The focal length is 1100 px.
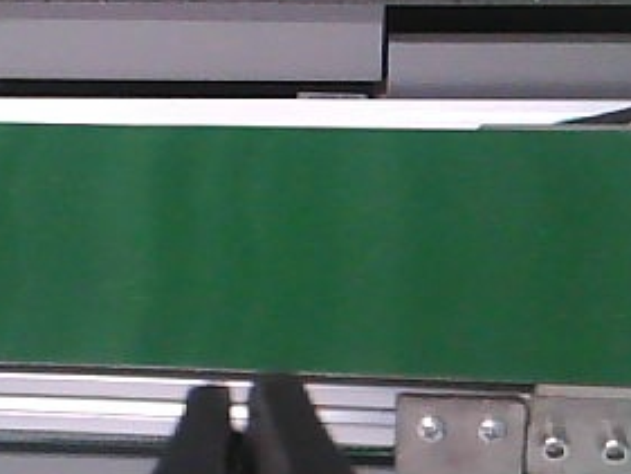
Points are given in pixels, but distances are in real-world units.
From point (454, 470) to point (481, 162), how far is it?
133 mm

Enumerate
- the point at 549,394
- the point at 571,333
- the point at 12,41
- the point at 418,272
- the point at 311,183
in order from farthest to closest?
the point at 12,41, the point at 311,183, the point at 418,272, the point at 571,333, the point at 549,394

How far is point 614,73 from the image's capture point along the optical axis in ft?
2.011

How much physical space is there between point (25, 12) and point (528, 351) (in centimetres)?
39.5

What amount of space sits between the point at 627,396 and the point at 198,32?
0.376m

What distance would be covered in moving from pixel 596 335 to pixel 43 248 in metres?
0.170

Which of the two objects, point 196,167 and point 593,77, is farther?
point 593,77

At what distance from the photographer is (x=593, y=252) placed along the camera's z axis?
354mm

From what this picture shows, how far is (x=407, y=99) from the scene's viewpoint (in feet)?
2.035

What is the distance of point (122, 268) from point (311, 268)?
5.9 cm

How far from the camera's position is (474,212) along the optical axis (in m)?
0.373

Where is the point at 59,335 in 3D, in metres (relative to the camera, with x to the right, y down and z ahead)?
(-0.073, 0.028, 0.312)

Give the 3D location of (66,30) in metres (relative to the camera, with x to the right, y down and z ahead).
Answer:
(-0.139, -0.115, 0.605)

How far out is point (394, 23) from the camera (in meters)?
0.608

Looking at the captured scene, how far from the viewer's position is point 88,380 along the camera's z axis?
30.1 centimetres

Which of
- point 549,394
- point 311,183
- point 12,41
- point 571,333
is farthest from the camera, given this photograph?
point 12,41

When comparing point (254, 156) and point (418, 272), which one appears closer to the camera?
point (418, 272)

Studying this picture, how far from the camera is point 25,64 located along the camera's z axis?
0.617 m

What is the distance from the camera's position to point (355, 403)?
11.84 inches

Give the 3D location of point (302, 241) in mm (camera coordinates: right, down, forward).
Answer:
(-4, 1, 358)

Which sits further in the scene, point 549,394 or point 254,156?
point 254,156

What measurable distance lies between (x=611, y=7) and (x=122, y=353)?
1.306ft

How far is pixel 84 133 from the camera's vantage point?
0.423m
